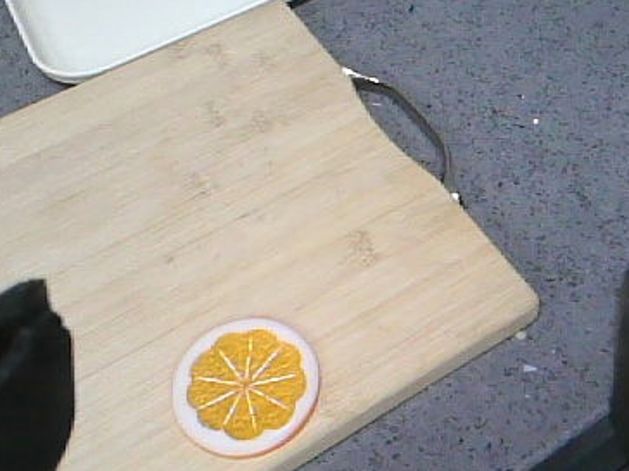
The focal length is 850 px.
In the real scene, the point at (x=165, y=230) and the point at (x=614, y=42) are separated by 256 mm, point to point.
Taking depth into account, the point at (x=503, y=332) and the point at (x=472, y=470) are 56 mm apart.
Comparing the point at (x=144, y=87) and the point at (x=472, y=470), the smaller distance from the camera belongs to the point at (x=472, y=470).
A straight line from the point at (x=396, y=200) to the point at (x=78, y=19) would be 243 mm long.
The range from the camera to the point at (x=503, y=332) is 349 mm.
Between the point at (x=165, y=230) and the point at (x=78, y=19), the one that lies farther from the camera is the point at (x=78, y=19).
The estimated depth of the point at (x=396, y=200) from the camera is 385 mm.
